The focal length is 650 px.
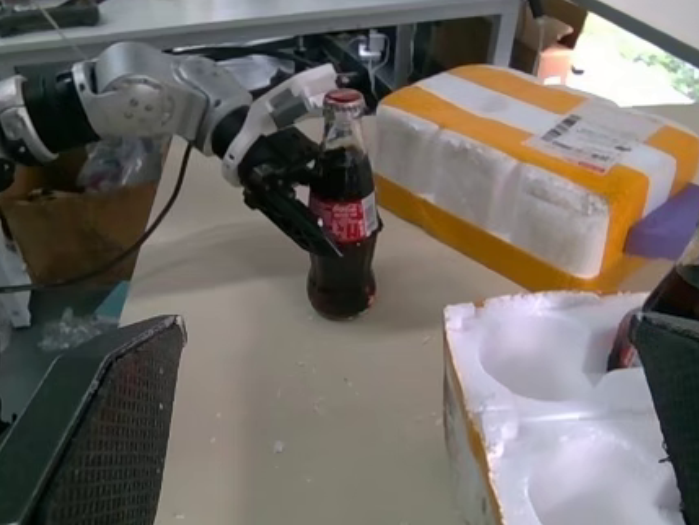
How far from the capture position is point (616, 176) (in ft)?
1.677

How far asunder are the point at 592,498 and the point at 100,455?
0.279 meters

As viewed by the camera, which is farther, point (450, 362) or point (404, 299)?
point (404, 299)

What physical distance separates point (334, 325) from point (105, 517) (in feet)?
1.473

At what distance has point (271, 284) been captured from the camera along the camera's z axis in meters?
0.556

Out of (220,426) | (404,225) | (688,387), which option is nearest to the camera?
(688,387)

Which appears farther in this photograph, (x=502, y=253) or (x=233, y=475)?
(x=502, y=253)

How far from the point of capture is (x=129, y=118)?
0.481 m

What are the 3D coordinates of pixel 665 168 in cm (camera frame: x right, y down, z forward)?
(25.3, -7.4, 53.4)

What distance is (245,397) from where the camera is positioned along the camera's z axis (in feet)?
1.487

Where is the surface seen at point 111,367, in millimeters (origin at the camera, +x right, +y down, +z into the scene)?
(-27, 12, 72)

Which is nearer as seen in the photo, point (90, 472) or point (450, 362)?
point (90, 472)

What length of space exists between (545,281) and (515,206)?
0.216 ft

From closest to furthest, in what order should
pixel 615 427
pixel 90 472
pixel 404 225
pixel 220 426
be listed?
pixel 90 472, pixel 615 427, pixel 220 426, pixel 404 225

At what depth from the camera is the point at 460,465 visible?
0.355 metres

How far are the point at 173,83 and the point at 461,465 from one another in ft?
1.098

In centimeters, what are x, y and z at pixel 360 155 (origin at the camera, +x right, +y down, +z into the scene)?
(0.8, -7.4, 45.6)

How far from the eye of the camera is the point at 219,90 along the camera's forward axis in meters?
0.494

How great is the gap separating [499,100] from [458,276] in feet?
0.593

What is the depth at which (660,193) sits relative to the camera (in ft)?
1.776

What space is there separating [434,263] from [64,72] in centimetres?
33.8

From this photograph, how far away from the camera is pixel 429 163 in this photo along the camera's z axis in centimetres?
59.0

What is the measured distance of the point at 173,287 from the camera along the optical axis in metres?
0.551
